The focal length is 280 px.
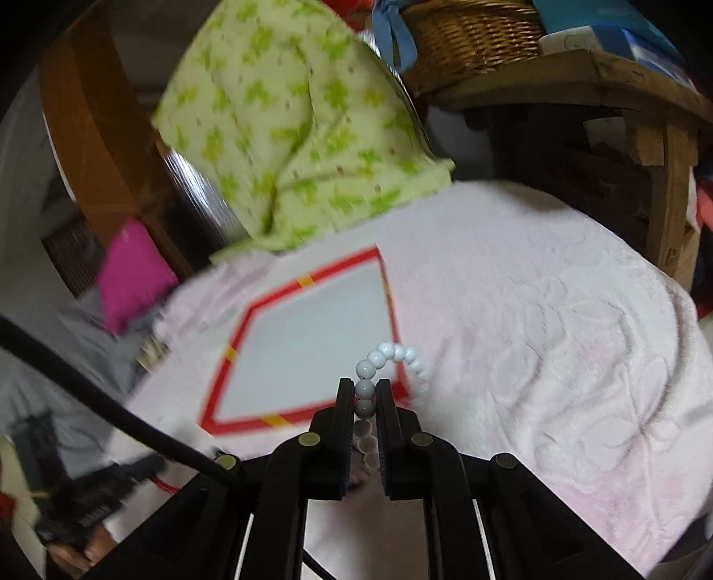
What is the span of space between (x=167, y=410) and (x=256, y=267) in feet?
1.42

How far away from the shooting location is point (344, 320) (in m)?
0.36

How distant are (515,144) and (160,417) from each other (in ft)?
4.27

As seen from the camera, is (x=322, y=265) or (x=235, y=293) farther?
(x=235, y=293)

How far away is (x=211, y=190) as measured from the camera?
0.94 metres

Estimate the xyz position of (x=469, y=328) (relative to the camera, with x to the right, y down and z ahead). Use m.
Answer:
(0.113, 0.014, 0.270)

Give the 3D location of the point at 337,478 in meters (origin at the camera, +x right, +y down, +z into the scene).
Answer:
(-0.007, 0.046, 0.067)

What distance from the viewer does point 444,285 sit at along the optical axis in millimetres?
336

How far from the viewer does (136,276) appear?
73.9cm

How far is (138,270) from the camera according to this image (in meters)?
0.74

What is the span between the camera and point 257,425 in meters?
0.27

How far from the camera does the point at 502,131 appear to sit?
2.411 feet

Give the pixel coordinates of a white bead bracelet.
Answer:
(392, 355)

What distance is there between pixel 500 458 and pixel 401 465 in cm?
3.0

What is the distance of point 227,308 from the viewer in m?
0.66

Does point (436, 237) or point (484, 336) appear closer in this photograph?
point (484, 336)

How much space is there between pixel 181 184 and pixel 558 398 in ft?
4.50

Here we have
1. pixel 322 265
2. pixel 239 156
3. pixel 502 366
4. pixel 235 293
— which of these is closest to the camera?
pixel 502 366
